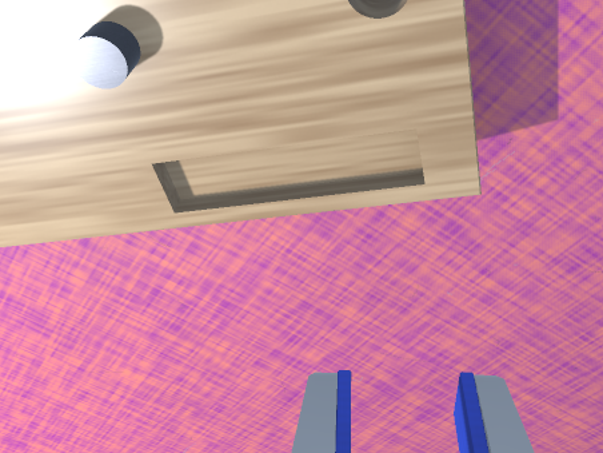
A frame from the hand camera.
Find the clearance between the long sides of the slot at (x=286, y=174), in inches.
0.8 inches

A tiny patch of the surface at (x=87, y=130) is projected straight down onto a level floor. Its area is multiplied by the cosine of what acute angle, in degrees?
0°

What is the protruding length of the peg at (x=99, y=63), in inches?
0.4 inches

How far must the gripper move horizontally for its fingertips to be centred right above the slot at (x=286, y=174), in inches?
1.6 inches

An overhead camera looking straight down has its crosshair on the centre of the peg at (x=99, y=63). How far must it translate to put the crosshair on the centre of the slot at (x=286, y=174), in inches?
2.6 inches

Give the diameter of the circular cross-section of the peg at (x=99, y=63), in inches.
0.6 inches

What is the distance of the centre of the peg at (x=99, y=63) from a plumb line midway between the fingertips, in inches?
3.5 inches

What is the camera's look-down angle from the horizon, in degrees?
48°

